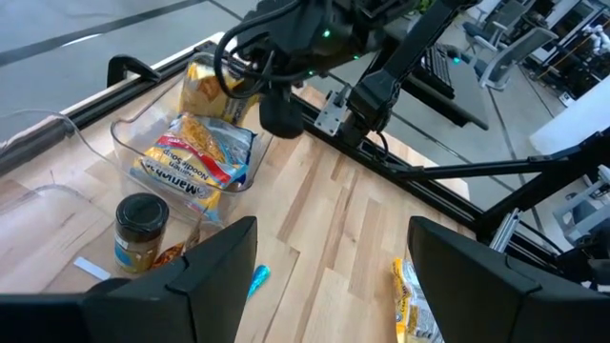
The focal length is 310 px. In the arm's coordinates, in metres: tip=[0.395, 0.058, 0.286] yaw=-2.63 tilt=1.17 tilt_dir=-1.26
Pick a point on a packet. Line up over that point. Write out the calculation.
Packet: pixel (416, 324)
Where the gripper would land: below the image
Gap right in the image ~ 0.274 m
Gap up in the image ~ 0.086 m
Image right, in the arm's axes = (cos(yaw), sin(yaw)) = (cos(-2.63), sin(-2.63)) = (-0.872, -0.490)
Image up, in the arm's axes = (-sin(yaw), cos(yaw)) = (0.490, -0.872)
Move = gap right * image right + gap up * image up = 0.274 * (-0.872, -0.490) + 0.086 * (0.490, -0.872) = (-0.197, -0.209) m
Goal = tip + move = (0.395, 0.058) + (-0.197, -0.209) = (0.198, -0.151) m
Distance to move = sqrt((-0.197)**2 + (-0.209)**2) = 0.287 m
Lined up to begin with (within 0.02 m)? 0.287 >= 0.02, so no
